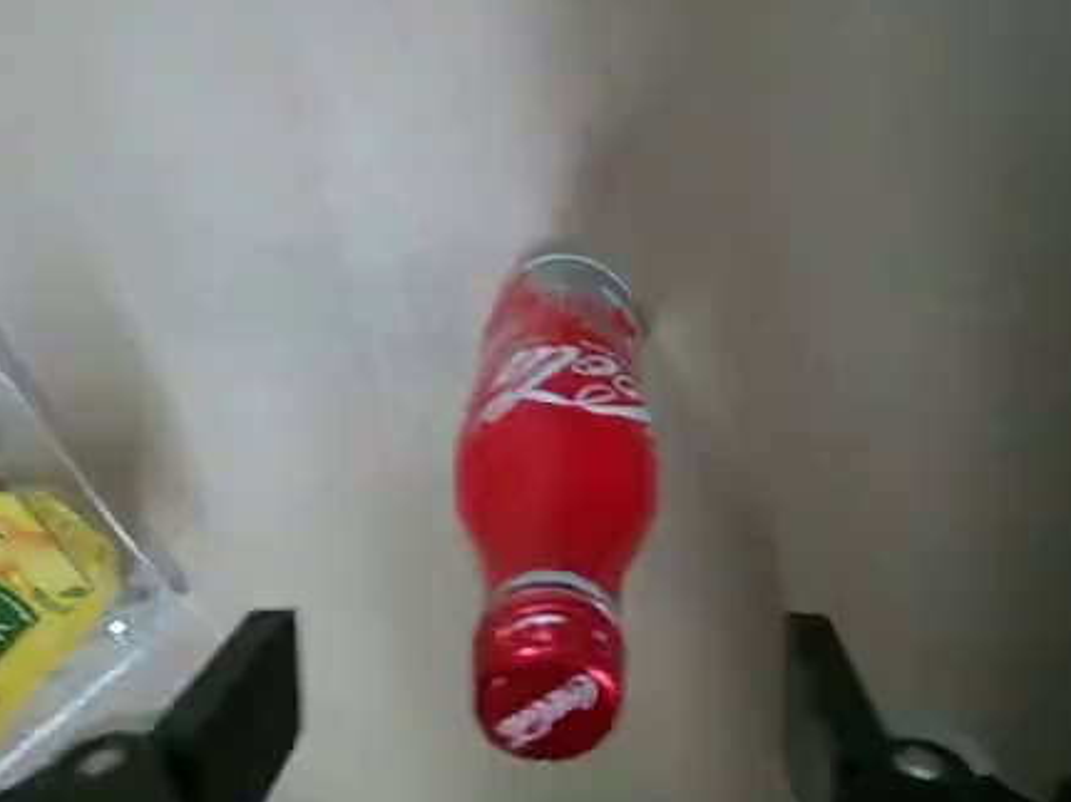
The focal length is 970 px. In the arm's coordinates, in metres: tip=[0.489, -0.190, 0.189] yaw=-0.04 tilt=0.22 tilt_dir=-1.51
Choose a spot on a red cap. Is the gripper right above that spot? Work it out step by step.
Red cap: pixel (550, 674)
Going straight down, the gripper lands at: (558, 431)
Error right in the image ~ 0.000 m
Error up in the image ~ -0.018 m
Image right, in the arm's axes = (cos(yaw), sin(yaw)) = (cos(-0.04), sin(-0.04)) = (0.999, -0.040)
Image up, in the arm's axes = (-sin(yaw), cos(yaw)) = (0.040, 0.999)
Move = error right * image right + error up * image up = 0.000 * (0.999, -0.040) + (-0.018) * (0.040, 0.999) = (-0.001, -0.018) m
Target = tip + move = (0.489, -0.190) + (-0.001, -0.018) = (0.488, -0.208) m
Length of the move = sqrt((-0.001)**2 + (-0.018)**2) = 0.018 m
Lined up (within 0.02 m)? 0.018 < 0.02, so yes
